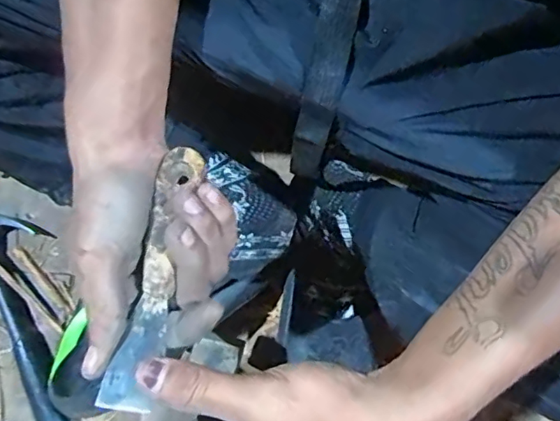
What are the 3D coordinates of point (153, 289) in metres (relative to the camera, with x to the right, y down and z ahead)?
(-0.069, 0.043, 0.293)

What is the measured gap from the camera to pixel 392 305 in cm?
46.7

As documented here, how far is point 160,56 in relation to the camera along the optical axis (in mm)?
334

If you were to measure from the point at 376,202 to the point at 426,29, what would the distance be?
18.5cm

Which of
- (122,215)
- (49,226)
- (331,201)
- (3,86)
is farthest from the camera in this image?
(49,226)

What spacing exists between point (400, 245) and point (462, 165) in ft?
0.401

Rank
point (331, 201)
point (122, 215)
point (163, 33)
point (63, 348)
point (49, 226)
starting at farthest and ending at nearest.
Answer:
1. point (49, 226)
2. point (63, 348)
3. point (331, 201)
4. point (163, 33)
5. point (122, 215)

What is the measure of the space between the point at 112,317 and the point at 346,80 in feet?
0.663

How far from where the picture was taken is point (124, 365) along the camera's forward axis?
0.278 metres

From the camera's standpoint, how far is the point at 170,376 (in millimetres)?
265

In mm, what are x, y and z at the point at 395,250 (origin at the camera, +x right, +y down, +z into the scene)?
(99, 34, 445)

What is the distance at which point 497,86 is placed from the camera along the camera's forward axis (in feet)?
1.110

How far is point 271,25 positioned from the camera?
1.131ft

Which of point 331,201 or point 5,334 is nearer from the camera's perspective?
point 331,201

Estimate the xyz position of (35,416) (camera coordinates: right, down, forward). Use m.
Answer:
(-0.260, 0.220, 0.583)

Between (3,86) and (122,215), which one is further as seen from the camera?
(3,86)

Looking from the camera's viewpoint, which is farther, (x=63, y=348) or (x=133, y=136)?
(x=63, y=348)

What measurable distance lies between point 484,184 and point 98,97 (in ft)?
0.811

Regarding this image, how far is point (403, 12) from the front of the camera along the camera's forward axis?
1.044 ft

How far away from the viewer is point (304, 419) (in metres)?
0.252

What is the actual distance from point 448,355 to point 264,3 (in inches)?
9.57

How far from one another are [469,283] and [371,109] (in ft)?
0.422

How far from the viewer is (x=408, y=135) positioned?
0.344 meters
